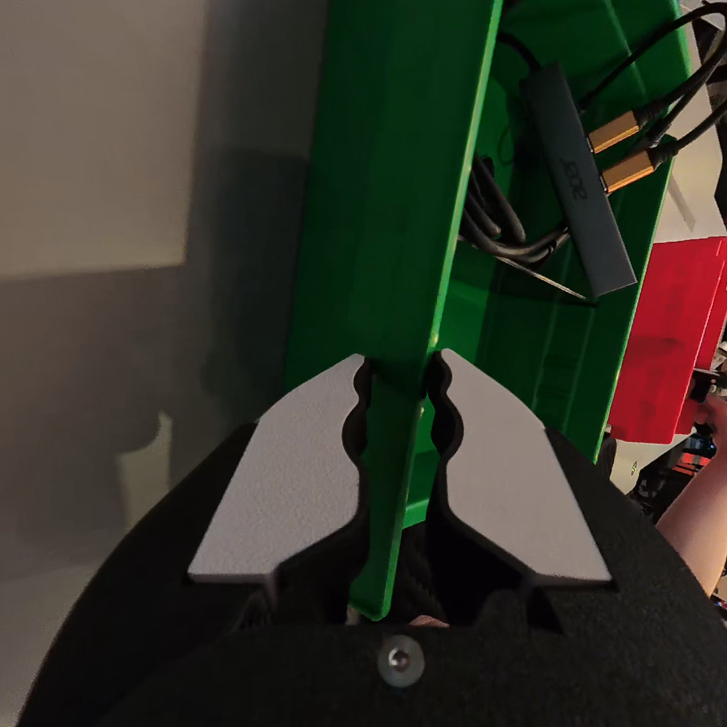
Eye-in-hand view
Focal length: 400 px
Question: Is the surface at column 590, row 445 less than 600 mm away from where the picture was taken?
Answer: Yep

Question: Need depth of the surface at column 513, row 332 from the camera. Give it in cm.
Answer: 29.3 cm

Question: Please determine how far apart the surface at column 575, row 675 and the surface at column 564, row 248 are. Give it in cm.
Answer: 28.4 cm

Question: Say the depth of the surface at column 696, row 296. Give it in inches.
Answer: 18.8 in

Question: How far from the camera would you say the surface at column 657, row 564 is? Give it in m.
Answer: 0.058 m

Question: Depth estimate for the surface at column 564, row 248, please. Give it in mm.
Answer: 273 mm

